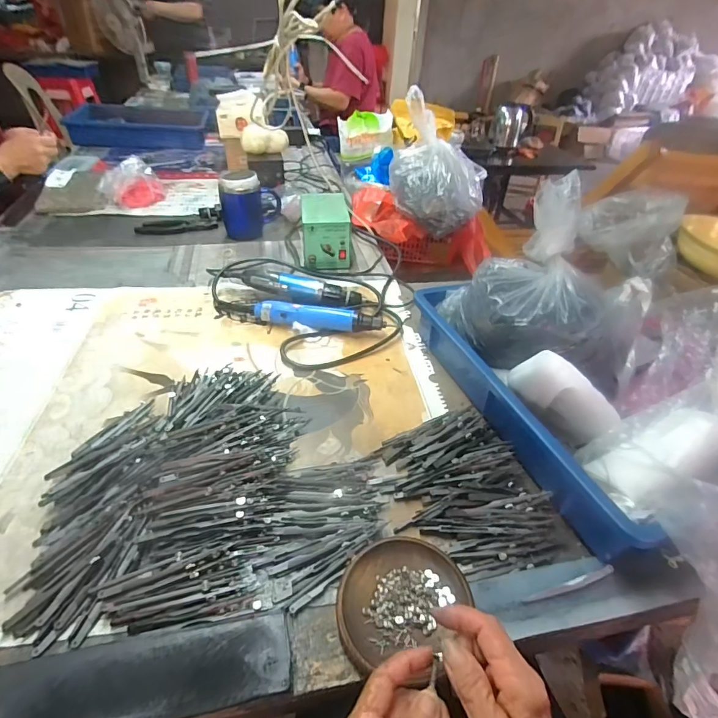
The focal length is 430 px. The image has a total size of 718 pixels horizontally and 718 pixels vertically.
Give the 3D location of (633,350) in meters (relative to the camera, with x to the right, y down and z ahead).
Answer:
(0.333, -0.011, 0.517)

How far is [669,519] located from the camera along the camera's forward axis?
0.364 meters

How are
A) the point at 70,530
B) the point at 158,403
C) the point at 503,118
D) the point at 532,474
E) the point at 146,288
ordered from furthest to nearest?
1. the point at 503,118
2. the point at 146,288
3. the point at 158,403
4. the point at 532,474
5. the point at 70,530

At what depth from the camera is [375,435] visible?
53.4 cm

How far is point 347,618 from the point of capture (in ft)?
1.187

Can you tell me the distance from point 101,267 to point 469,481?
0.762 meters

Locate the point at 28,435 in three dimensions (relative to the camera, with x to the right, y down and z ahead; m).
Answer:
(-0.389, 0.090, 0.502)

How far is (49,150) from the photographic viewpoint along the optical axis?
98.5cm

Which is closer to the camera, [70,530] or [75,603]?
[75,603]

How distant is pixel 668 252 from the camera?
695mm

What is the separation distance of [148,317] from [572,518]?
658 millimetres

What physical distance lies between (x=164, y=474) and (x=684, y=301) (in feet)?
1.975

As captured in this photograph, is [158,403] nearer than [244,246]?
Yes

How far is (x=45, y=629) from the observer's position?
1.138 ft

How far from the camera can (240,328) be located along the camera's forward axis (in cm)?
68.6

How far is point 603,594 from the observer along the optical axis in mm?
397

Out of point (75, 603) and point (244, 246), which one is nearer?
point (75, 603)

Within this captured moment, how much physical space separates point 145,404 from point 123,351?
0.424 ft

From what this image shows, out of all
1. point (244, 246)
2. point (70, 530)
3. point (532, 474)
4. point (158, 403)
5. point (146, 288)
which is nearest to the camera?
point (70, 530)

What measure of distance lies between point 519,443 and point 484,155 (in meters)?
2.015

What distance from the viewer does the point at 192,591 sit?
373 millimetres

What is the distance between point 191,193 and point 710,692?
1.282 metres

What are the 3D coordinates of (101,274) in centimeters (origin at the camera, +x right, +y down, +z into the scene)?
(-47.6, -15.5, 78.9)
